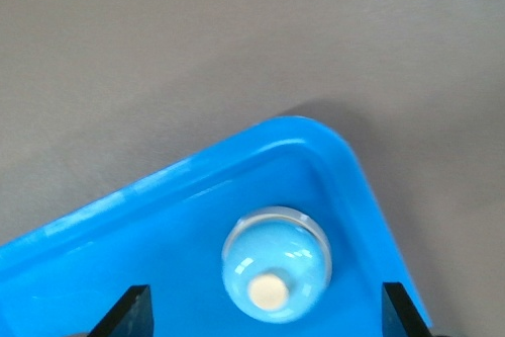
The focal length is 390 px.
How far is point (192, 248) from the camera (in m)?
0.249
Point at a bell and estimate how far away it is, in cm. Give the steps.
Pixel: (275, 264)
Edge pixels: (276, 206), (276, 323)
Size in the image = 323 - 206 = 117 px
Actual size: about 6.4 cm
Distance from the camera = focal length * actual size / size in the image = 390 * 6.4 / 117 = 21.3 cm
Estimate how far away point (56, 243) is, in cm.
22.3
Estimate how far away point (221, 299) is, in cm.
25.3
